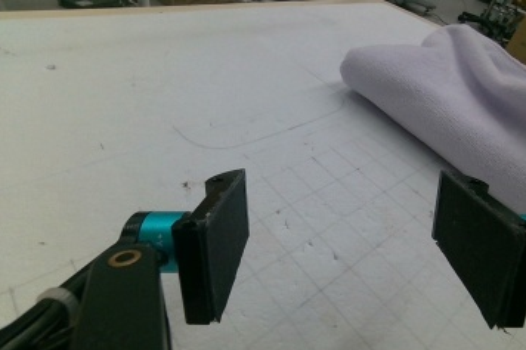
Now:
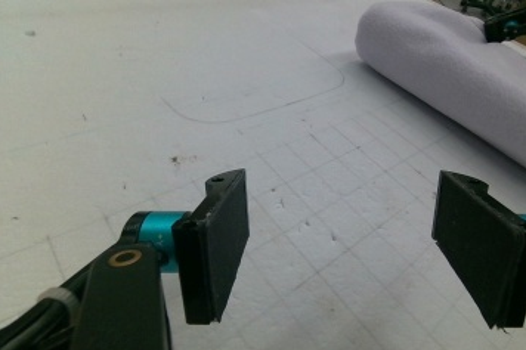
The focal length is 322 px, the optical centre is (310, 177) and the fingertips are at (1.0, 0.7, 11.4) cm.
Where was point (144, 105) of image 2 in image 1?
[156, 133]
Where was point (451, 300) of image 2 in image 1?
[448, 315]
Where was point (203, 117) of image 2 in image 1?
[211, 143]
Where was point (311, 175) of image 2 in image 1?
[313, 196]
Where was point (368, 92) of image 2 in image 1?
[366, 114]
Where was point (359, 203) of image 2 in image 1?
[359, 223]
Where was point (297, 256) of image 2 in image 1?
[302, 275]
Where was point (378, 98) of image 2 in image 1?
[376, 120]
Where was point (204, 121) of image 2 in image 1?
[212, 147]
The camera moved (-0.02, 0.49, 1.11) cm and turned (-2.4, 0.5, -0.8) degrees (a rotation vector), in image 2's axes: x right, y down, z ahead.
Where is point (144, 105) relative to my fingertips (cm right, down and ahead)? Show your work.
In image 1: (156, 133)
Lens distortion: small
With the camera's turn undone = (156, 133) rotated by (2.4, -0.5, 0.8) degrees = (152, 117)
Parallax in y = 117 - 105 = 12 px
Pixels from centre = 117 - 177 = -60 px
Depth = (focal length · move down - pixels from centre · move ahead) / parallax = (322 · 0.49 - (-60) · 1.11) / 12 = (157.78 - (-66.6)) / 12 = 224.38 / 12 = 18.7 cm
Right of the camera = (x - centre x) · depth / focal length = (144 - 310) · 18.7 / 322 = -9.6 cm
Down from the camera = (y - centre y) · depth / focal length = (105 - 177) · 18.7 / 322 = -4.2 cm
From the fingertips = (right, down, depth) - fingertips = (-9.6, -4.2, 18.7) - (1.0, 0.7, 11.4) = (-10.6, -4.9, 7.3) cm
Between the fingers? no
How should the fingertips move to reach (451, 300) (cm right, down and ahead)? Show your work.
In image 1: (448, 315)
Lens distortion: small
With the camera's turn undone = (448, 315) rotated by (2.4, -0.5, 0.8) degrees = (441, 301)
Parallax in x = 441 - 451 = -10 px
Pixels from centre = 441 - 310 = 131 px
Depth = (focal length · move right - pixels from centre · move ahead) / parallax = (322 · (-0.02) - 131 · 1.11) / (-10) = (-6.44 - 145.41) / (-10) = -151.85 / (-10) = 15.2 cm
Right of the camera = (x - centre x) · depth / focal length = (451 - 310) · 15.2 / 322 = 6.7 cm
Down from the camera = (y - centre y) · depth / focal length = (300 - 177) · 15.2 / 322 = 5.8 cm
From the fingertips = (right, down, depth) - fingertips = (6.7, 5.8, 15.2) - (1.0, 0.7, 11.4) = (5.7, 5.1, 3.8) cm
Between the fingers? no
